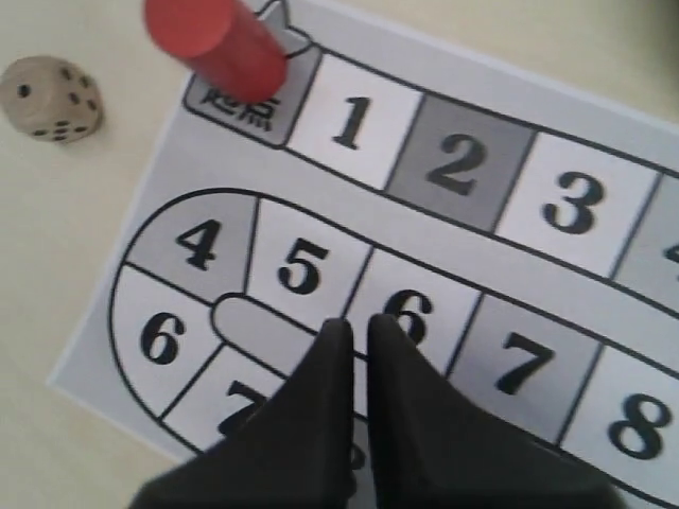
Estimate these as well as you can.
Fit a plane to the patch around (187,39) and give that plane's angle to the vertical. roughly 86 degrees
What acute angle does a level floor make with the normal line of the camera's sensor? roughly 79 degrees
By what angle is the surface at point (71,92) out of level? roughly 82 degrees
